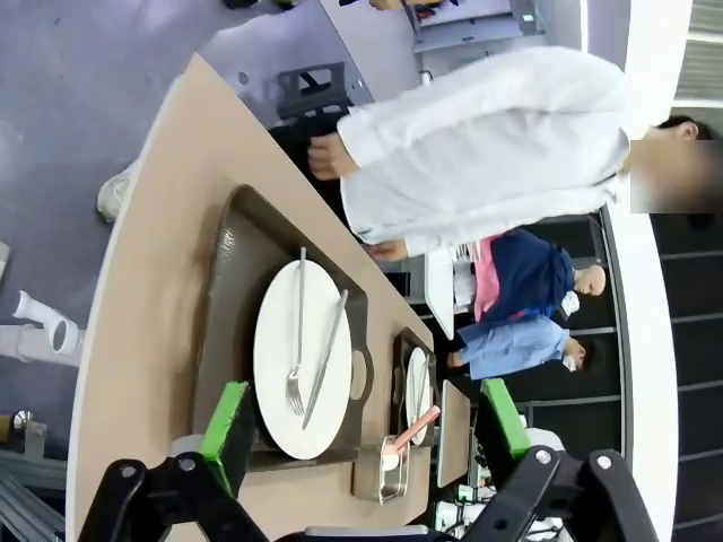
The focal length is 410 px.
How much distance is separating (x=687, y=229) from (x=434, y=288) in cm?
466.9

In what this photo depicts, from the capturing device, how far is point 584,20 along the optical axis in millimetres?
3554

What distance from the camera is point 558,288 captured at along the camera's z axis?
219.8cm

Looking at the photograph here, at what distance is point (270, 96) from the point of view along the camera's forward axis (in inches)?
81.62

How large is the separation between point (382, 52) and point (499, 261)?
11.146 ft

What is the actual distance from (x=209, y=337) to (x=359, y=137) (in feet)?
1.51

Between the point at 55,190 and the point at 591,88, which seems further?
the point at 55,190

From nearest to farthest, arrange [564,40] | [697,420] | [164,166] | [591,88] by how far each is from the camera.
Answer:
1. [164,166]
2. [591,88]
3. [697,420]
4. [564,40]

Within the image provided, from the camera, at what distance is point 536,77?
2.092ft

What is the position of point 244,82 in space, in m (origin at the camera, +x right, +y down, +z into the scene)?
(-0.584, -0.977, 1.854)

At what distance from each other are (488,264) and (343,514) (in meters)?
1.82

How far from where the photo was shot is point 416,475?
3.398 feet

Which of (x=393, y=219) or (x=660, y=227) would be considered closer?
(x=393, y=219)

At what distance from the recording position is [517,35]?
586.5 centimetres

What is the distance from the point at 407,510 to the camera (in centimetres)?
95.1

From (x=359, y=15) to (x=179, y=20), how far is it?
9.931ft

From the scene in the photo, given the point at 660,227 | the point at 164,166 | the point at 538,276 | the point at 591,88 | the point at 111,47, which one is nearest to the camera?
the point at 164,166

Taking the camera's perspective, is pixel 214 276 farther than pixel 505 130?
No

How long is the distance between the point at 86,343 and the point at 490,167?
0.75 metres

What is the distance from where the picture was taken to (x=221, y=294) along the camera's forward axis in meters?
0.40

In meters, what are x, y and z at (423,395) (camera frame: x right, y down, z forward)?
(0.181, 0.345, 1.148)

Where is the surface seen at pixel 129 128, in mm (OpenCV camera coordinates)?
(-791, -510, 1187)

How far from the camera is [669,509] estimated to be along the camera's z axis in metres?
2.84
